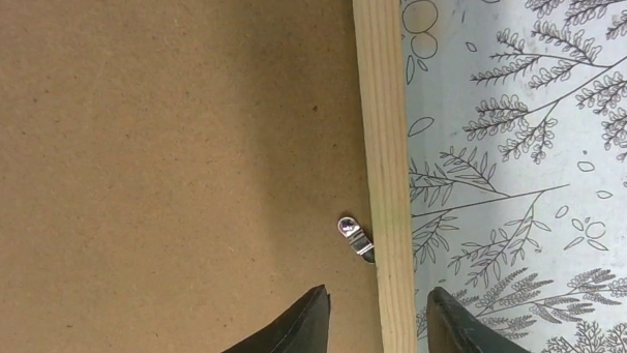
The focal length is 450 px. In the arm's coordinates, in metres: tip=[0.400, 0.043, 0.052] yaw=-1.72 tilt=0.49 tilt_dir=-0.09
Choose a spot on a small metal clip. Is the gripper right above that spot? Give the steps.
Small metal clip: at (348, 226)
Spot straight below the gripper: (379, 254)
Offset right in the image ≈ -0.013 m
Offset up in the image ≈ 0.009 m
Image right, in the arm's axes = (cos(yaw), sin(yaw)) = (cos(-1.72), sin(-1.72)) = (-0.149, -0.989)
Image up, in the arm's axes = (-sin(yaw), cos(yaw)) = (0.989, -0.149)
Move = offset right · image right + offset up · image up = -0.013 · (-0.149, -0.989) + 0.009 · (0.989, -0.149) = (0.011, 0.012) m
New position = tip + move = (0.400, 0.043) + (0.011, 0.012) = (0.411, 0.055) m
Length of the move = √(0.011² + 0.012²) = 0.016 m
Lined up (within 0.02 m)? 0.016 < 0.02, so yes
